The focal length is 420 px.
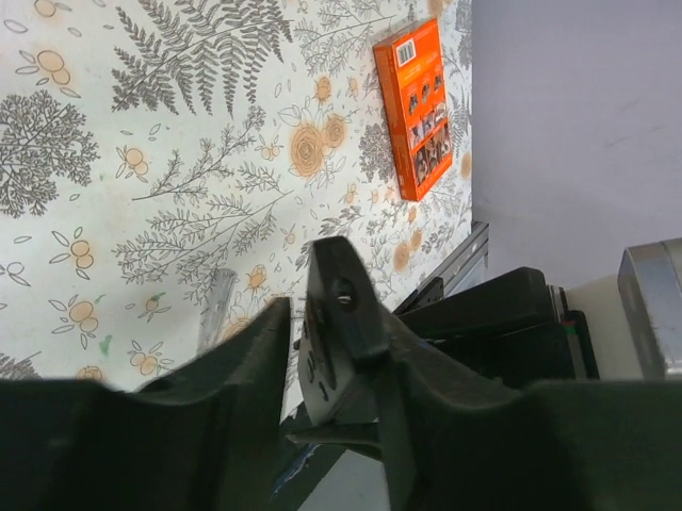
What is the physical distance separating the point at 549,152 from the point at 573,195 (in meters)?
0.077

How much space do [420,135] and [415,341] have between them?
0.400m

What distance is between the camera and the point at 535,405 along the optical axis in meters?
0.037

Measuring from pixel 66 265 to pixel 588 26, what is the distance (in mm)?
645

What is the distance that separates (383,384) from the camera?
109mm

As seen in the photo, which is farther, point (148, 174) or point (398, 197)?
point (398, 197)

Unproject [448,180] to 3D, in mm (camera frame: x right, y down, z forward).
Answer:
(166, -114, 600)

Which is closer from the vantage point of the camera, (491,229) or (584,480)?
(584,480)

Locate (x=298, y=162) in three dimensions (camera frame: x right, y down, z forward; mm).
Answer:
(-29, -82, 355)

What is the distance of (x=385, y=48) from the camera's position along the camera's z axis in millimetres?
399

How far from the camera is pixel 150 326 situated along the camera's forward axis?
0.273 metres

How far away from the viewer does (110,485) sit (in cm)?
3.9

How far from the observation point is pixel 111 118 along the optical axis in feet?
0.758

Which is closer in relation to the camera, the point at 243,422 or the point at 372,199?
the point at 243,422

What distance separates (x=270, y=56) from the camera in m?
0.311

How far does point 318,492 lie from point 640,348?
16.70 inches

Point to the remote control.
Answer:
[314, 367]

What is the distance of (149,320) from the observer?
272 mm
